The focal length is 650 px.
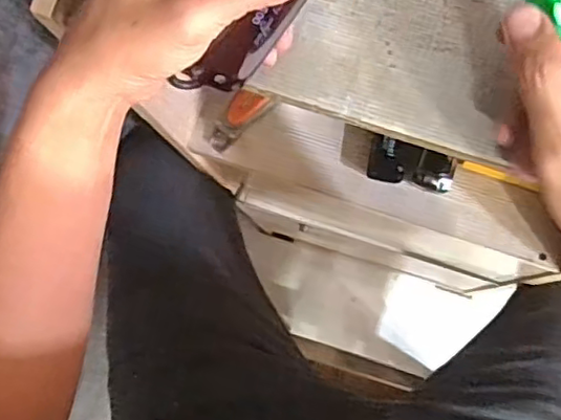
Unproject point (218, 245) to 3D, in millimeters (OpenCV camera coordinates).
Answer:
(-62, 36, 697)

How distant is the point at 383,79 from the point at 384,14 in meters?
0.037

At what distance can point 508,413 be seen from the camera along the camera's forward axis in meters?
0.605

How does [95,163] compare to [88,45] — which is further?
[95,163]

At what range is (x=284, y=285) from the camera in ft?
4.110

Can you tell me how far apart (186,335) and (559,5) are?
50.4 cm

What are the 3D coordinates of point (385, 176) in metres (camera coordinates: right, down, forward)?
(0.099, -0.032, 0.593)

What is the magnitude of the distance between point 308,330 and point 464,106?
36.98 inches

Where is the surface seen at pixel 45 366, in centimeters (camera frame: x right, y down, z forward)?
(-13.2, 8.8, 39.6)

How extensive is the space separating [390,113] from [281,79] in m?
0.064

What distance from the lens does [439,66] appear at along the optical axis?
0.346m

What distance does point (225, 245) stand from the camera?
27.73 inches

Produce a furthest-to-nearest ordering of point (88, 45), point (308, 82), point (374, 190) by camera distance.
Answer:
point (374, 190), point (308, 82), point (88, 45)

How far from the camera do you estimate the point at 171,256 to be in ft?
2.265

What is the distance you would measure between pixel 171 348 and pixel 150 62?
0.421 m

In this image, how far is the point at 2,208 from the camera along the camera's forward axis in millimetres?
349

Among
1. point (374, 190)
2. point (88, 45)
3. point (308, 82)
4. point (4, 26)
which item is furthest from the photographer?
point (374, 190)

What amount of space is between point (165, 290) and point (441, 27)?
17.08 inches

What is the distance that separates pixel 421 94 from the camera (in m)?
0.346

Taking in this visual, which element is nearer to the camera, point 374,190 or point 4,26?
point 4,26

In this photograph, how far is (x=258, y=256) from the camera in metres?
1.254

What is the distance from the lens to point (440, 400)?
2.131 ft
